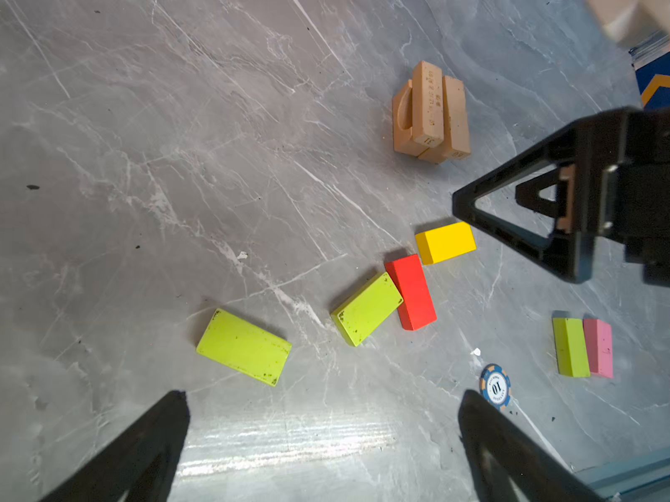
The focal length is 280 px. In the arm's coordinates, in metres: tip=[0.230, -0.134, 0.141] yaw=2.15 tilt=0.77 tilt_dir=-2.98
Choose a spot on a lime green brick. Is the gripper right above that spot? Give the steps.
Lime green brick: pixel (234, 342)
Where the gripper would land: (260, 359)
Offset right in the picture ≈ -0.018 m
Offset up in the picture ≈ 0.011 m
Picture right, in the arm's axes = (cos(yaw), sin(yaw)) = (cos(2.15), sin(2.15)) = (-0.547, 0.837)
Picture up, in the arm's axes = (-sin(yaw), cos(yaw)) = (-0.837, -0.547)
Move = offset right * picture right + offset up * picture up = -0.018 * (-0.547, 0.837) + 0.011 * (-0.837, -0.547) = (0.001, -0.021) m
Goal = tip + move = (0.230, -0.134) + (0.001, -0.021) = (0.231, -0.155) m
Length of the move = sqrt(0.001^2 + (-0.021)^2) = 0.021 m
Lined up (within 0.02 m)? 0.021 >= 0.02, so no
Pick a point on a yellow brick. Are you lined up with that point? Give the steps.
Yellow brick: pixel (444, 243)
Where the gripper would land: (260, 359)
Offset right in the picture ≈ 0.174 m
Offset up in the picture ≈ 0.091 m
Picture right, in the arm's axes = (cos(yaw), sin(yaw)) = (cos(2.15), sin(2.15)) = (-0.547, 0.837)
Picture up, in the arm's axes = (-sin(yaw), cos(yaw)) = (-0.837, -0.547)
Move = offset right * picture right + offset up * picture up = 0.174 * (-0.547, 0.837) + 0.091 * (-0.837, -0.547) = (-0.171, 0.096) m
Goal = tip + move = (0.230, -0.134) + (-0.171, 0.096) = (0.059, -0.038) m
Length of the move = sqrt((-0.171)^2 + 0.096^2) = 0.196 m
Lined up (within 0.02 m)? 0.196 >= 0.02, so no
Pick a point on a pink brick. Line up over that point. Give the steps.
Pink brick: pixel (597, 328)
Where the gripper would land: (260, 359)
Offset right in the picture ≈ 0.402 m
Offset up in the picture ≈ 0.010 m
Picture right, in the arm's axes = (cos(yaw), sin(yaw)) = (cos(2.15), sin(2.15)) = (-0.547, 0.837)
Picture up, in the arm's axes = (-sin(yaw), cos(yaw)) = (-0.837, -0.547)
Move = offset right * picture right + offset up * picture up = 0.402 * (-0.547, 0.837) + 0.010 * (-0.837, -0.547) = (-0.228, 0.331) m
Goal = tip + move = (0.230, -0.134) + (-0.228, 0.331) = (0.002, 0.197) m
Length of the move = sqrt((-0.228)^2 + 0.331^2) = 0.402 m
Lined up to begin with (within 0.02 m)? 0.402 >= 0.02, so no
